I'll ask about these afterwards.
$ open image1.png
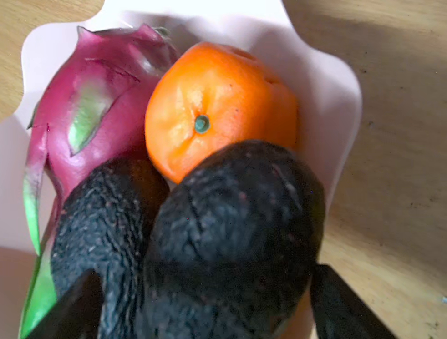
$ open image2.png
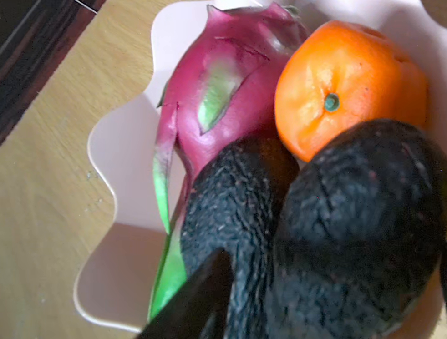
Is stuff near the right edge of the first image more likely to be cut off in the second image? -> yes
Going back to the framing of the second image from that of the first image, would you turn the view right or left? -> left
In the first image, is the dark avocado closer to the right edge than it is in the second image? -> no
